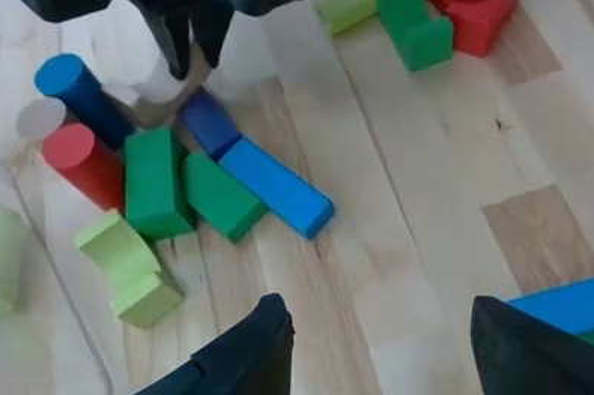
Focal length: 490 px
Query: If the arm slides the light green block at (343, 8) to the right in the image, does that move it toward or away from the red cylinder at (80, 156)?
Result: Away from
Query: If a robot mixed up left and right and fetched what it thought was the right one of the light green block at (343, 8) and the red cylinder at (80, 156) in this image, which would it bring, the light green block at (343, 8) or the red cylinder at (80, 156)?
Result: The red cylinder
